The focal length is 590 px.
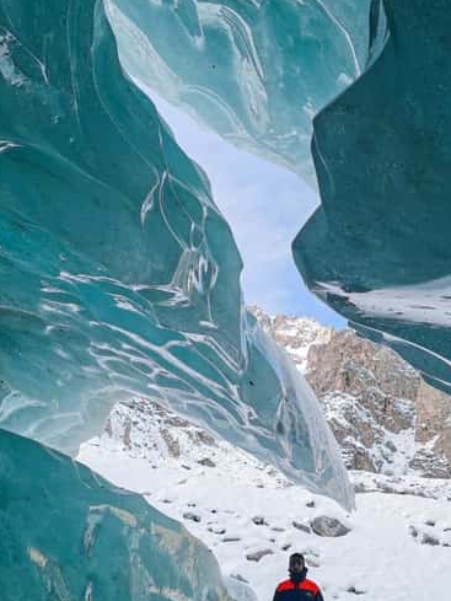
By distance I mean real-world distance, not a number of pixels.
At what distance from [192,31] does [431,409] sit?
54.2 feet

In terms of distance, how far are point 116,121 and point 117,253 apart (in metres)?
0.70

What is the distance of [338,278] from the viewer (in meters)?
2.99

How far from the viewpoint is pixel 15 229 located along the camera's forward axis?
3.37 m

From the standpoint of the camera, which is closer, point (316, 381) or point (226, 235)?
point (226, 235)

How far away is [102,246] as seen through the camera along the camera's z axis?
10.9ft

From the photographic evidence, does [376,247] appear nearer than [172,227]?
Yes

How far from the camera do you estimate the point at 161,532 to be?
3928mm

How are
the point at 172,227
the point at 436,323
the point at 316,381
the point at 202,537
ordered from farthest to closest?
1. the point at 316,381
2. the point at 202,537
3. the point at 172,227
4. the point at 436,323

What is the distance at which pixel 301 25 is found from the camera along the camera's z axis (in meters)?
3.75

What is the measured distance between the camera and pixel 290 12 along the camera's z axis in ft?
12.2

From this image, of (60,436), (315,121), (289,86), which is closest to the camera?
(315,121)

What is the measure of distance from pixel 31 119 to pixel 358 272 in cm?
166

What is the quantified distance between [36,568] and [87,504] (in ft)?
2.00

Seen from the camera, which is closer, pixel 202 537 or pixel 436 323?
pixel 436 323

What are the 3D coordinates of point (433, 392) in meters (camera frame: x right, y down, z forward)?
(6.99, 3.10, 19.14)

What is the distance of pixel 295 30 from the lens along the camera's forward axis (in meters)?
3.80

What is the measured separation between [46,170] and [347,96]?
156 centimetres

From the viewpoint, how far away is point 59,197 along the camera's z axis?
315cm

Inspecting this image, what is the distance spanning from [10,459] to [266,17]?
310cm

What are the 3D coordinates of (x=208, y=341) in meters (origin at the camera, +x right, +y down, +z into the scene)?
(-0.11, 0.29, 4.09)

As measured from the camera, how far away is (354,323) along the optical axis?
344cm

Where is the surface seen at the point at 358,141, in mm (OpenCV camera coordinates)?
(517, -606, 2330)
